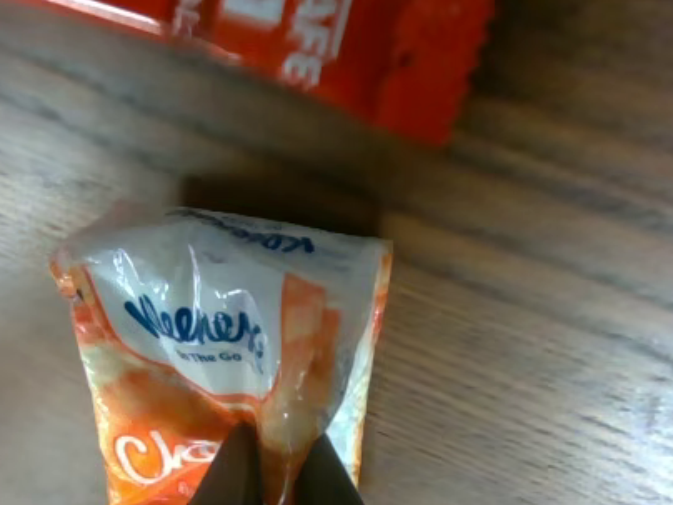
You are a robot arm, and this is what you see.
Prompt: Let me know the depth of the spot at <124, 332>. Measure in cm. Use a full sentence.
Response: The depth of the spot at <124, 332> is 9.1 centimeters.

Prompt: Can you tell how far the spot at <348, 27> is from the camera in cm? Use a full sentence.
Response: The spot at <348, 27> has a depth from the camera of 7.2 centimeters.

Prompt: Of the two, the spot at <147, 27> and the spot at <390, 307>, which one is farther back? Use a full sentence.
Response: Between the spot at <147, 27> and the spot at <390, 307>, the one lying at greater depth is the spot at <390, 307>.

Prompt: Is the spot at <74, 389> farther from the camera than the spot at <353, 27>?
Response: yes

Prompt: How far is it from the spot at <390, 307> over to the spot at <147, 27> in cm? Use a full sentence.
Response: The 3D distance between the spot at <390, 307> and the spot at <147, 27> comes to 6.2 centimeters.

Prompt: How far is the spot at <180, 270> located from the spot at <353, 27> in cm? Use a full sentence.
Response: From the spot at <180, 270> to the spot at <353, 27> it is 4.5 centimeters.

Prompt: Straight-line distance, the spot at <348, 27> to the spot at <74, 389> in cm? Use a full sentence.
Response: The straight-line distance between the spot at <348, 27> and the spot at <74, 389> is 11.8 centimeters.

